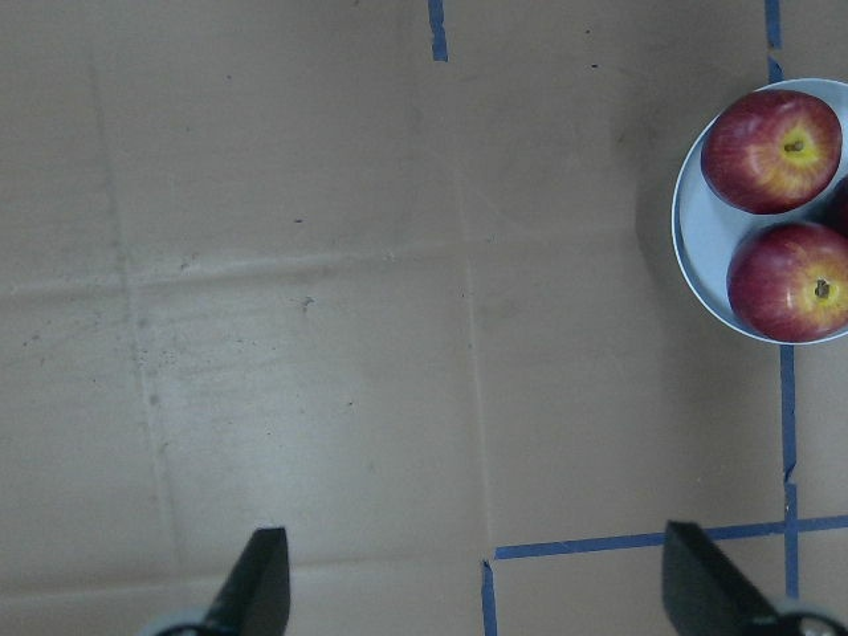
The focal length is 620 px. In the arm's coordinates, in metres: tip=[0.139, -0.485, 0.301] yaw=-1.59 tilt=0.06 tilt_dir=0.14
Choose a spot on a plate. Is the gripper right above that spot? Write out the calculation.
Plate: pixel (708, 228)
Where the gripper would land: (450, 378)
Gap right in the picture ≈ 0.186 m
Gap up in the picture ≈ 0.108 m
Picture right, in the arm's axes = (cos(yaw), sin(yaw)) = (cos(-1.59), sin(-1.59)) = (-0.019, -1.000)
Picture up, in the arm's axes = (-sin(yaw), cos(yaw)) = (1.000, -0.019)
Move = gap right × picture right + gap up × picture up = 0.186 × (-0.019, -1.000) + 0.108 × (1.000, -0.019) = (0.104, -0.188) m
Goal = tip + move = (0.139, -0.485) + (0.104, -0.188) = (0.243, -0.673) m
Length of the move = √(0.104² + (-0.188)²) = 0.215 m
Lined up (within 0.02 m)? 0.215 ≥ 0.02, so no
